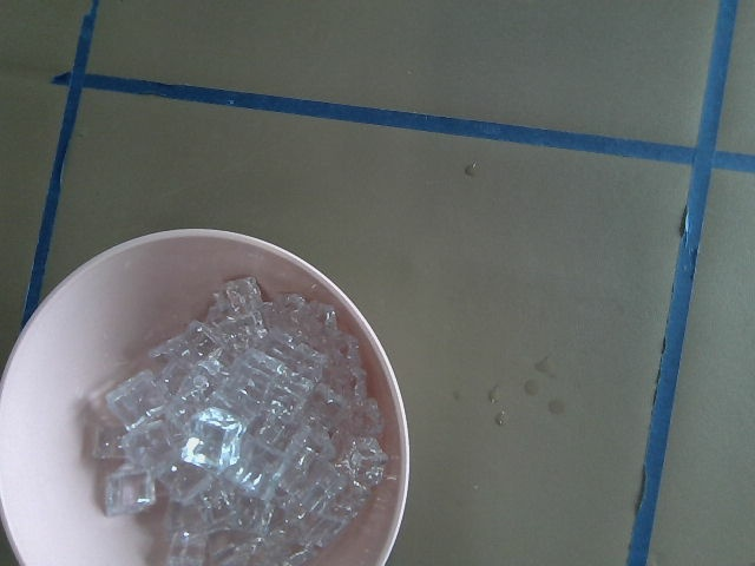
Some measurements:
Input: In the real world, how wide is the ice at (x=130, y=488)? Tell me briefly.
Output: Approximately 0.03 metres.
